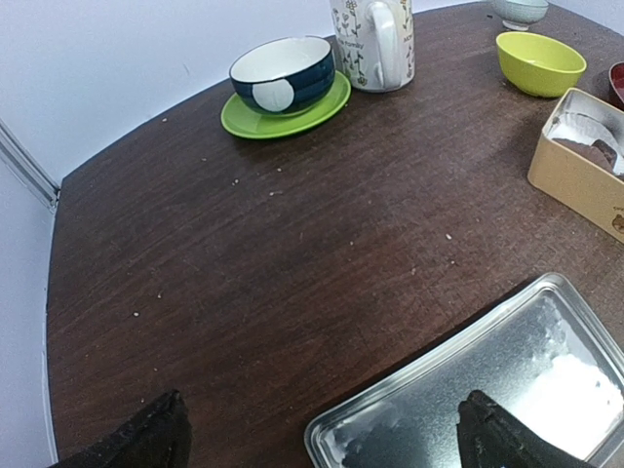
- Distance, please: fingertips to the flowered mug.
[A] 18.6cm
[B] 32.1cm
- [B]
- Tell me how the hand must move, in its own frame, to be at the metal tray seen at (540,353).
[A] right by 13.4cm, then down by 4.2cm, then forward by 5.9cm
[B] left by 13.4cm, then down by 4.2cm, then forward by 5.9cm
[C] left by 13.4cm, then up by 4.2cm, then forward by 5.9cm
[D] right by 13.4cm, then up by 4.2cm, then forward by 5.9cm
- [A]
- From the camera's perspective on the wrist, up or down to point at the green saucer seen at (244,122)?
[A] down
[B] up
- [B]
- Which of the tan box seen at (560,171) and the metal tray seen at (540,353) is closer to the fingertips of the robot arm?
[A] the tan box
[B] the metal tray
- [B]
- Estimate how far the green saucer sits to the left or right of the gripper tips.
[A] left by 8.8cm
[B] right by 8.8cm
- [A]
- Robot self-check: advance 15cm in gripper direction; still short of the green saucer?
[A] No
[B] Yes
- [B]
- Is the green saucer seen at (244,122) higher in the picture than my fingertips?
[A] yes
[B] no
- [A]
